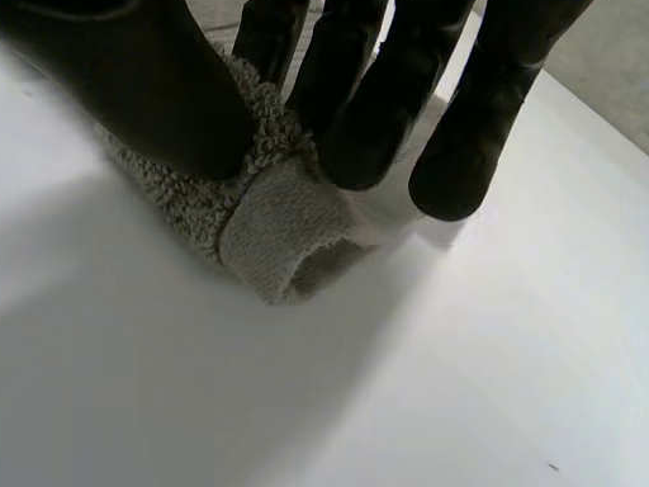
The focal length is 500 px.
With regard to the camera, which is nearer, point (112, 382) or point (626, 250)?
point (112, 382)

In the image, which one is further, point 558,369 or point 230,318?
point 558,369

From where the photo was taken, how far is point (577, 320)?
0.219 m

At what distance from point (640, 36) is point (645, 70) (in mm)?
37

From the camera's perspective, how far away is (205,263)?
0.128m

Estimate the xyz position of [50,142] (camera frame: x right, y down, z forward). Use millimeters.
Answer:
(-71, -26, 123)

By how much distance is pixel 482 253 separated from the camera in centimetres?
21.0

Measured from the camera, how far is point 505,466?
0.478ft

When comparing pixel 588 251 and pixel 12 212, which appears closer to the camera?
pixel 12 212

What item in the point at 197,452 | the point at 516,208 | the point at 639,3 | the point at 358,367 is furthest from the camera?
the point at 639,3

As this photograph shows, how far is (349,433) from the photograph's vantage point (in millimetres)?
123

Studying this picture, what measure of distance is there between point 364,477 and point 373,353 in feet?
0.113

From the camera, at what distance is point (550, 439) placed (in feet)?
0.536

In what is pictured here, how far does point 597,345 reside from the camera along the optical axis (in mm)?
215

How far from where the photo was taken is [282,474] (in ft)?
0.353

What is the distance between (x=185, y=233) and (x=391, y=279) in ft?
0.232

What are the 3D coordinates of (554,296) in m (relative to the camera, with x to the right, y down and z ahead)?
(0.098, 0.022, 0.221)

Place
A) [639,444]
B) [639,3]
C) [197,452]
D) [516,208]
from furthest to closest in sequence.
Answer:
[639,3]
[516,208]
[639,444]
[197,452]

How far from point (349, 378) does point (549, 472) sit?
71mm

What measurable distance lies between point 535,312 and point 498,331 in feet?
0.102

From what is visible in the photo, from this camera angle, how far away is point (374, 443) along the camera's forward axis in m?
0.126

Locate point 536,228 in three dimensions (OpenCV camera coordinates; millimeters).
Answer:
(105, -8, 256)

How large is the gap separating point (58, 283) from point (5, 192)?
0.026 metres
